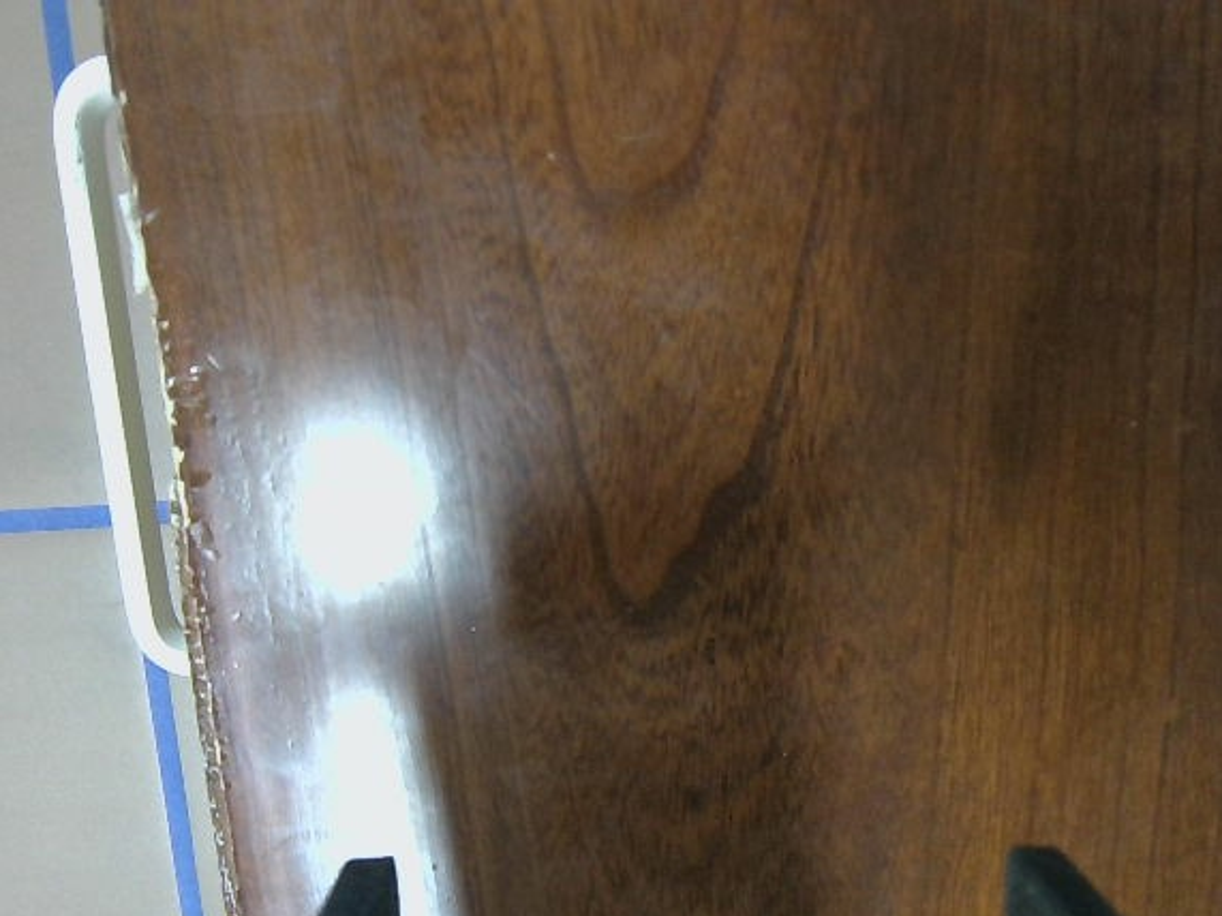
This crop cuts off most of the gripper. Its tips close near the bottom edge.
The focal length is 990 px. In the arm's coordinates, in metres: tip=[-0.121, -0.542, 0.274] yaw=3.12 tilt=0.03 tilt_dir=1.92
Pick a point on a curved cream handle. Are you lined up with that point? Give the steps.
Curved cream handle: pixel (86, 101)
Going straight down, the gripper lands at: (670, 723)
Offset right in the image ~ -0.146 m
Offset up in the image ~ 0.154 m
Image right, in the arm's axes = (cos(yaw), sin(yaw)) = (cos(3.12), sin(3.12)) = (-1.000, 0.022)
Image up, in the arm's axes = (-sin(yaw), cos(yaw)) = (-0.022, -1.000)
Move = offset right * image right + offset up * image up = -0.146 * (-1.000, 0.022) + 0.154 * (-0.022, -1.000) = (0.143, -0.157) m
Goal = tip + move = (-0.121, -0.542) + (0.143, -0.157) = (0.022, -0.699) m
Distance to move = sqrt(0.143**2 + (-0.157)**2) = 0.212 m
Lined up (within 0.02 m)? 0.212 >= 0.02, so no
